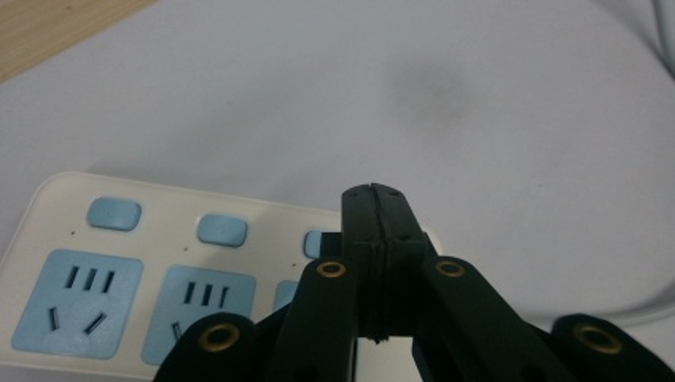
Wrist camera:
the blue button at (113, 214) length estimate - 1.9 cm
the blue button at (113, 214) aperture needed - 1.1 cm
